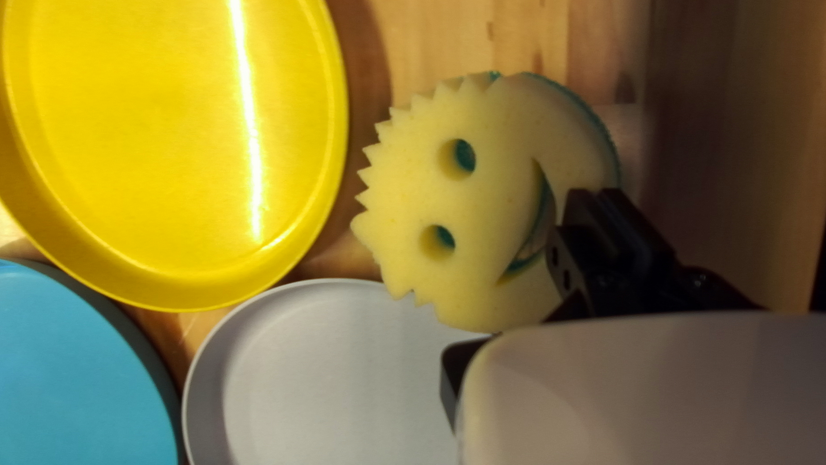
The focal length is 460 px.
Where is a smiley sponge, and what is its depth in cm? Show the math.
Location: (497, 141)
Edges: (423, 303), (536, 75)
Apparent size = √((536 - 423)² + (303 - 75)²) = 254 px
Actual size ≈ 9.3 cm
Distance from the camera = focal length × actual size / apparent size = 460 × 9.3 / 254 = 16.8 cm
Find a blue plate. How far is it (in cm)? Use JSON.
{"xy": [90, 407], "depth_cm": 35.0}
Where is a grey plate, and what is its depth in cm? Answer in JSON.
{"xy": [311, 389], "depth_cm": 30.0}
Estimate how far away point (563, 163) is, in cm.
15.3
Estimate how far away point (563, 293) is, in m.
0.135
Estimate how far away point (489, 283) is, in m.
0.169
